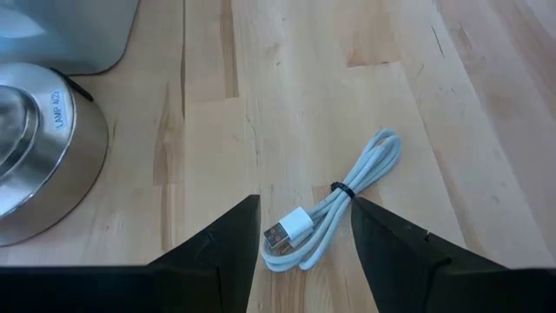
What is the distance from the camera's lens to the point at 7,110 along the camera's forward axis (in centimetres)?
17.7

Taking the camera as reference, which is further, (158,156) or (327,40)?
(327,40)

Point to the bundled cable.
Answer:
[334,213]

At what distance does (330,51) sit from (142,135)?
164 mm

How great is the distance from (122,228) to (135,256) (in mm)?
22

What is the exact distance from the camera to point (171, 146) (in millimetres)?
209

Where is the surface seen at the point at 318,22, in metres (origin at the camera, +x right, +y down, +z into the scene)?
(0.033, -0.121, 0.245)

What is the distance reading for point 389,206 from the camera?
0.184m

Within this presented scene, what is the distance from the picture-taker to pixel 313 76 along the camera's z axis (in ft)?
0.735

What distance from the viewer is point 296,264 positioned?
17.0 centimetres

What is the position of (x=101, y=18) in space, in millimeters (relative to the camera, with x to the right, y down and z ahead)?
(-130, -103, 202)

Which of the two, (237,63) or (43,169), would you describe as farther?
(237,63)

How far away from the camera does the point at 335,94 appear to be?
0.217 metres

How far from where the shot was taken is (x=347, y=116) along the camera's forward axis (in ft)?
0.688

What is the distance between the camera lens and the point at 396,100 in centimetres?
21.2

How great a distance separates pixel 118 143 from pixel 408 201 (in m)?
0.213

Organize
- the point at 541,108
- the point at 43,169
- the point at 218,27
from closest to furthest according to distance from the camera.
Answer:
the point at 43,169 < the point at 541,108 < the point at 218,27

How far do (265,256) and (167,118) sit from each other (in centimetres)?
12.9
